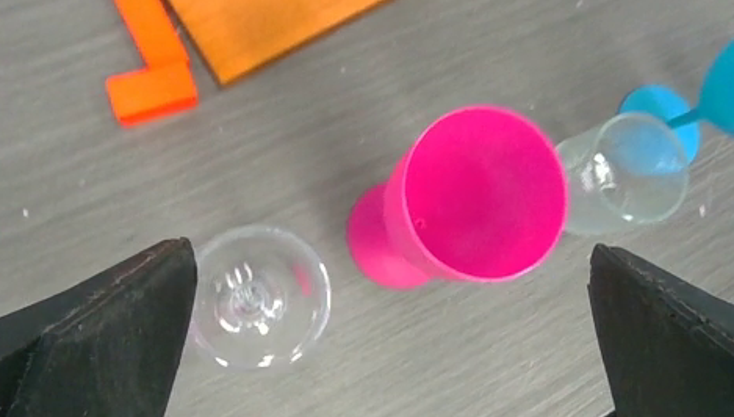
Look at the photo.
1. Find the distance between the point at [193, 290] and the camera. [m] A rough figure will do.
0.15 m
2. How far is the point at [609, 278] away from the point at [557, 209]? [m] A rough figure will do.
0.20 m
3. Which one is deeper in the image, the point at [230, 104] or the point at [609, 278]?
the point at [230, 104]
4. distance camera the point at [396, 77]
[m] A rough figure will do.
0.49 m
5. How far do you reckon the point at [351, 405] is from the point at [230, 104]? [m] A rough figure will do.
0.22 m
6. Along the viewing direction, how far away is the point at [351, 405]? [m] A rough figure will do.
0.45 m
7. What is the distance between the camera and the point at [557, 209]? [m] A rough figure will do.
0.33 m
